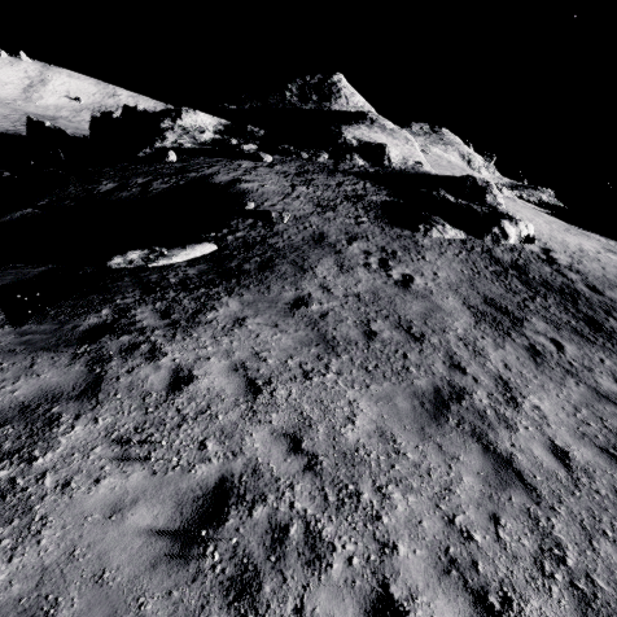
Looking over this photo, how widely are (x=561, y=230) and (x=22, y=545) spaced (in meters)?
31.1

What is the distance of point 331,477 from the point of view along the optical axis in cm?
488

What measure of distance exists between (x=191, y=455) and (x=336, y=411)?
2212 mm

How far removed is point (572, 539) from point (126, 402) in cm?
576

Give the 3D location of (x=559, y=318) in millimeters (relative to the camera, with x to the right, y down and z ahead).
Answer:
(7478, 291, 11864)

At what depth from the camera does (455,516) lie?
4611mm

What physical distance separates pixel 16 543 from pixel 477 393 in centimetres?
663

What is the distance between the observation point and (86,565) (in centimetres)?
353

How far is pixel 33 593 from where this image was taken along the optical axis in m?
3.30

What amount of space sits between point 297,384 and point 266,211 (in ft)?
34.0

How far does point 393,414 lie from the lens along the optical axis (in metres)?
6.33

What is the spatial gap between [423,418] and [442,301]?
18.8ft

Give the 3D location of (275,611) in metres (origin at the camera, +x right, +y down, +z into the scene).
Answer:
(-0.27, 2.54, 3.38)

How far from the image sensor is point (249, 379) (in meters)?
6.57

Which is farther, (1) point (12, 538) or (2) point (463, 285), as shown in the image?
(2) point (463, 285)

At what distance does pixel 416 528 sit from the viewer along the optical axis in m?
4.38

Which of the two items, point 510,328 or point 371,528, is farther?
point 510,328

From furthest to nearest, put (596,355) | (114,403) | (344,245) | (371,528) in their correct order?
1. (344,245)
2. (596,355)
3. (114,403)
4. (371,528)

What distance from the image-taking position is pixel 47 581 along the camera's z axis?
3.39 meters

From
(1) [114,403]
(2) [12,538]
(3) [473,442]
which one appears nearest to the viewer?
(2) [12,538]

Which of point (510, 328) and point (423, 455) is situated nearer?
point (423, 455)

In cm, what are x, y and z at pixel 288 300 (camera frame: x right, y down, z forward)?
(-44, -18, 979)

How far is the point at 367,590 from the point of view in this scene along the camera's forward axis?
144 inches
